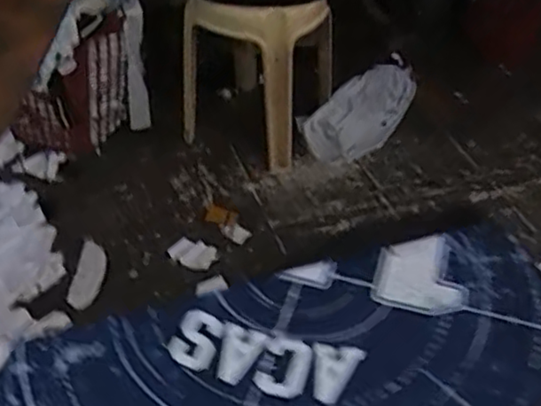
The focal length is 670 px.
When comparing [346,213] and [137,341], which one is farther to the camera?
[346,213]

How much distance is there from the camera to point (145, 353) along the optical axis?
414 mm

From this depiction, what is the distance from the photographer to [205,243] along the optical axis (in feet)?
5.031

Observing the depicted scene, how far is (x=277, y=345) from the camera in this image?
419 mm

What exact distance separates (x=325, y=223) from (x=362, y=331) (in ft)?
3.855

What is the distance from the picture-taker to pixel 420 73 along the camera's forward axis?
2012mm

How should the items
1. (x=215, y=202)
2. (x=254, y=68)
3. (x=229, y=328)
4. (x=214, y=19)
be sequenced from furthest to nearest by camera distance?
(x=254, y=68) → (x=215, y=202) → (x=214, y=19) → (x=229, y=328)

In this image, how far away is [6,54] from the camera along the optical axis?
0.358 m

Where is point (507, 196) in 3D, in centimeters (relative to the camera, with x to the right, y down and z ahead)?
(58.7, -1.6, 163.1)

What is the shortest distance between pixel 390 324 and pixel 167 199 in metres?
1.234

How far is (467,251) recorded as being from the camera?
47.7cm

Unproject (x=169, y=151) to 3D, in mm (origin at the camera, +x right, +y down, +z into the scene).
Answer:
(-256, -133, 1738)

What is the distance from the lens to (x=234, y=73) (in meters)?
1.850

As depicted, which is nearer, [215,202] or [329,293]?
[329,293]

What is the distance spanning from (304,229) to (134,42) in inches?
23.32

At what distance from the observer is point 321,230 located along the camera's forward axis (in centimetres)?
158.7

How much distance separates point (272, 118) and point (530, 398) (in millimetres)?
1186

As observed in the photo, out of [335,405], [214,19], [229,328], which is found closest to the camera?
[335,405]

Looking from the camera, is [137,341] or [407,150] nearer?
[137,341]

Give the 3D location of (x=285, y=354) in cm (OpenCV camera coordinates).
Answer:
(0.9, 9.2, 41.3)

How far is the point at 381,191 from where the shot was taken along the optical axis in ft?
5.402

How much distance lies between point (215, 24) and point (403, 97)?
60.9 centimetres

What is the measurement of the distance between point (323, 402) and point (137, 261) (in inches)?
45.71
